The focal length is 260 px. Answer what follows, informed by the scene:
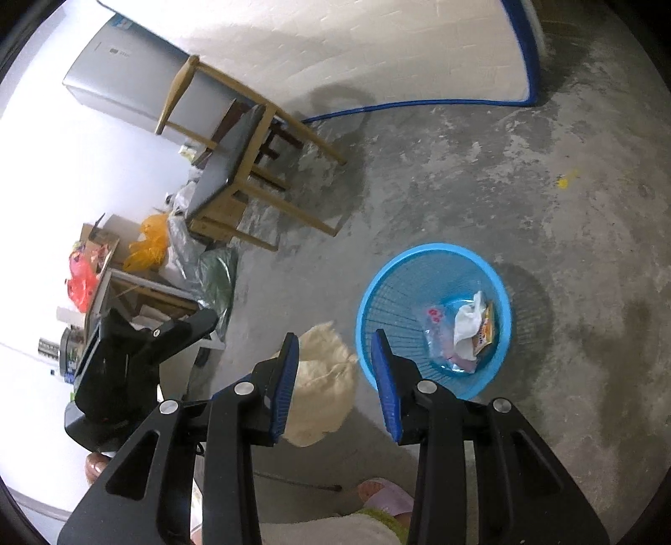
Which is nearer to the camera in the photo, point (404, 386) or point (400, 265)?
point (404, 386)

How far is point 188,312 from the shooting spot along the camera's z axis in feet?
5.336

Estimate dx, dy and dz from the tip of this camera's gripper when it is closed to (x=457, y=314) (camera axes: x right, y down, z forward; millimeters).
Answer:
(252, 40, 348)

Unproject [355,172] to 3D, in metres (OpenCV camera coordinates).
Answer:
(0.084, -0.380, 0.886)

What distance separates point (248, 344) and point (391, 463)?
2.549 ft

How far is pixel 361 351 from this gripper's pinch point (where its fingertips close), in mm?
299

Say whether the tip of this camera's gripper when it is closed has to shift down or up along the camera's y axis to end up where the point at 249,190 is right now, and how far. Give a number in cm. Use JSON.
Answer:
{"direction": "up", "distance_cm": 26.5}

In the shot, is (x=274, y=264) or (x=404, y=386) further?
(x=274, y=264)

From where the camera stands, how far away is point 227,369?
114.4 cm

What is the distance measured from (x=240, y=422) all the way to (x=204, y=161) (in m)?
1.275

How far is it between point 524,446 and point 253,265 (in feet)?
4.092

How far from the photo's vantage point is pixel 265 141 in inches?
58.63

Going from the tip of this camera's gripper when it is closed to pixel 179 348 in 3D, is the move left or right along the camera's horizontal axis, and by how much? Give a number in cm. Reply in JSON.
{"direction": "left", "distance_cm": 9.1}

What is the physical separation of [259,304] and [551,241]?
3.450 ft

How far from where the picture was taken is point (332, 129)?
3.558 ft

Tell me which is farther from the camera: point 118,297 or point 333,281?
point 118,297

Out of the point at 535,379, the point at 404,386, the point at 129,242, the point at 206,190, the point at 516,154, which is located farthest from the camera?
the point at 129,242

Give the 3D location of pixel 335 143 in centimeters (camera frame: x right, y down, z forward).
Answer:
(1.1, -59.2, 103.8)

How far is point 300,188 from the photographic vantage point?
44.15 inches

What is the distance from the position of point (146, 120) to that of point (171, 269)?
1081 mm

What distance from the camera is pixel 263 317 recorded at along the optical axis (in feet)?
3.379

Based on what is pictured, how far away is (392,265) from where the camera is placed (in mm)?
419

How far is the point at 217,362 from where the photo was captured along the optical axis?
1.241 m

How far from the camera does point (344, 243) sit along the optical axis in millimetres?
827

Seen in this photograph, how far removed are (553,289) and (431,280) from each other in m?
0.271

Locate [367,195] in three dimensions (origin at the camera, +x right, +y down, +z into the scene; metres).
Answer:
(0.114, -0.265, 0.815)

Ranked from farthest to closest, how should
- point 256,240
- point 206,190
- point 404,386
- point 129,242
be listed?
point 129,242 → point 256,240 → point 206,190 → point 404,386
